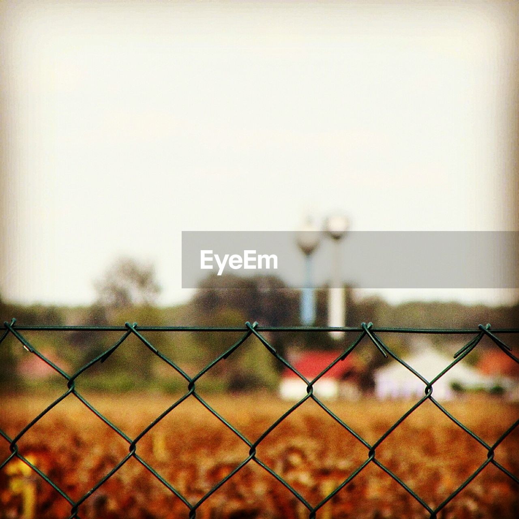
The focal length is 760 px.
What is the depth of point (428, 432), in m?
0.536
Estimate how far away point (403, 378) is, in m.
0.505
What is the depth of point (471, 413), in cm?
52.5
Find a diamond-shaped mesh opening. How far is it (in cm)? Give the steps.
Position in the image: (72, 447)
Edges: (29, 428), (116, 464)
Size in pixels = √((116 - 29)² + (464 - 428)²) = 94 px
True size ≈ 5.5 cm
Depth = focal length × true size / size in pixels = 760 × 5.5 / 94 = 44.5 cm
